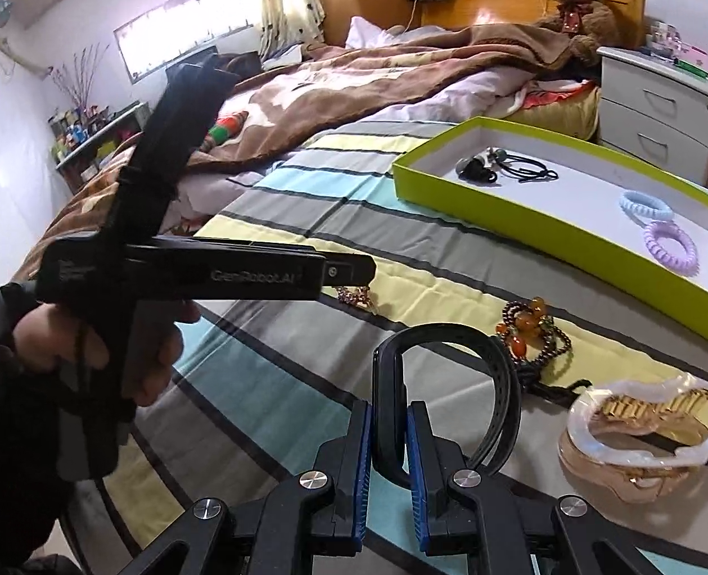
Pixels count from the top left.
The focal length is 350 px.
Question: How far back from the lens is the black plastic headband near (447, 387)? I need it in inches.
Answer: About 6.5 in.

Question: How far is point (130, 487) from me, looking through this camera? I need it in inches.
Answer: About 6.3 in.

Question: How far does point (499, 408) lie from the point of view of this shot? I need it in inches.
Answer: About 4.3 in.

